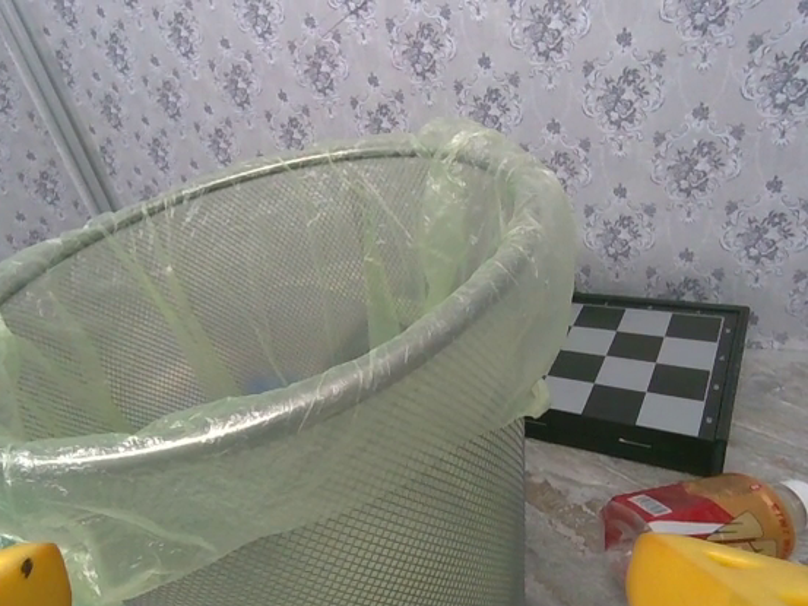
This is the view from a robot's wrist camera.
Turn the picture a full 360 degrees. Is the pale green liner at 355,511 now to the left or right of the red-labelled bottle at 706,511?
Left.
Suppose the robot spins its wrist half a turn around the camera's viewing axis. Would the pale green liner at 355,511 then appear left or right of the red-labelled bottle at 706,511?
Right.
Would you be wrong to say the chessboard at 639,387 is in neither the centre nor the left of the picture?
No.
